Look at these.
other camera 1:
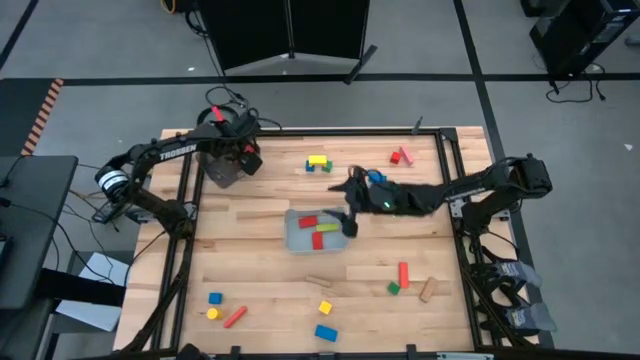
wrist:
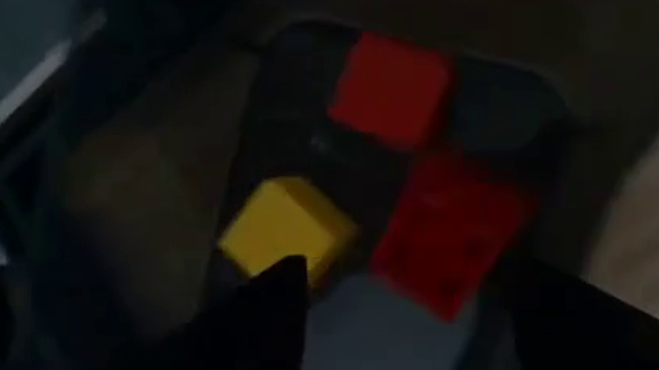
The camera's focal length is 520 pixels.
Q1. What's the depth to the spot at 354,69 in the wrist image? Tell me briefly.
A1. Its depth is about 158 mm.

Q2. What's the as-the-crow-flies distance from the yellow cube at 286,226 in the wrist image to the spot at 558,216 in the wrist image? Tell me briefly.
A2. ~90 mm

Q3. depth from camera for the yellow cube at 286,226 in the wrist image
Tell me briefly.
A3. 163 mm.

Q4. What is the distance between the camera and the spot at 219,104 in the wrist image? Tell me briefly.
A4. It's about 211 mm away.

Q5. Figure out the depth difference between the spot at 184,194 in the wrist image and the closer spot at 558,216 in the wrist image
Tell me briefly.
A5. Close to 50 mm.

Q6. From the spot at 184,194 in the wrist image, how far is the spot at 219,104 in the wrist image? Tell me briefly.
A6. About 40 mm apart.

